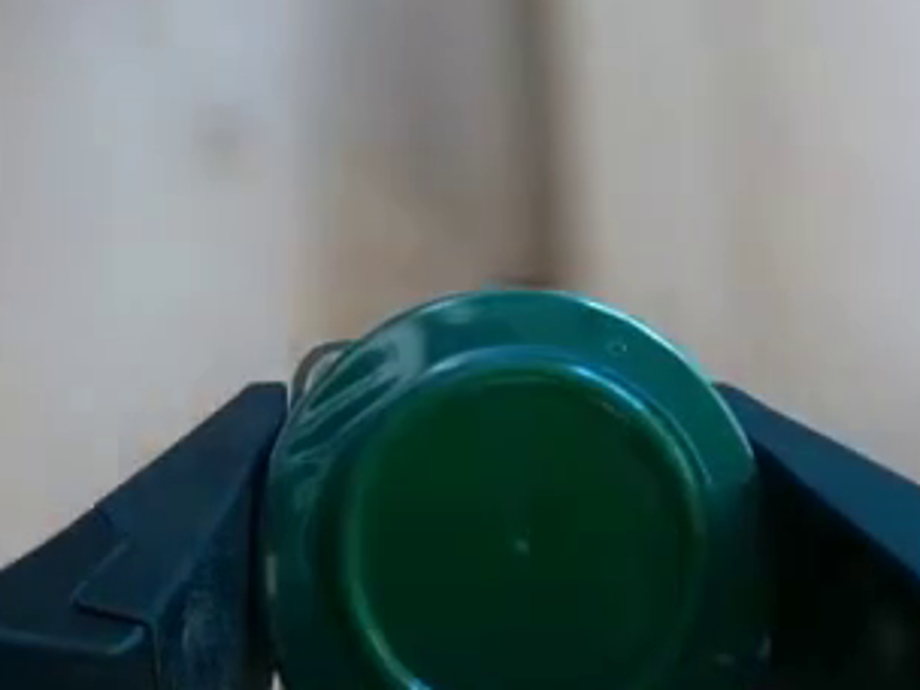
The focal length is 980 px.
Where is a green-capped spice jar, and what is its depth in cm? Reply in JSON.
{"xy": [515, 546], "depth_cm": 7.7}
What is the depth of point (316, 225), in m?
0.29
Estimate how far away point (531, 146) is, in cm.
30.9
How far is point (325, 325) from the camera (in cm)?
29.0
